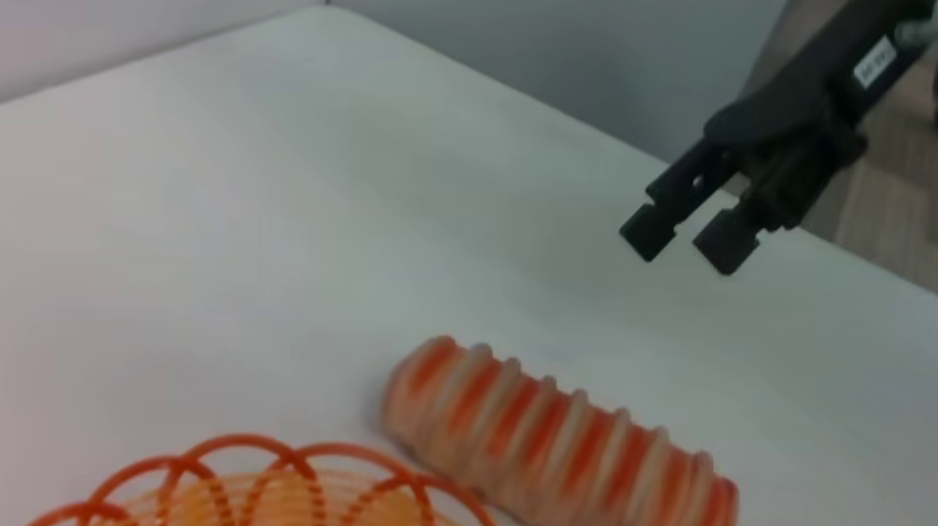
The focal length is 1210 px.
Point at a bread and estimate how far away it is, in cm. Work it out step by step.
Position in the image: (563, 461)
Endpoints: (531, 524), (591, 403)
Size in the image = √((591 − 531)² + (524 − 403)²) = 135 px
Actual size ≈ 5.2 cm
Depth = focal length × actual size / size in the image = 1210 × 5.2 / 135 = 46.6 cm
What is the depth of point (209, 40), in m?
0.738
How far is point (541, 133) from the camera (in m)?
0.804
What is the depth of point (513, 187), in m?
0.714
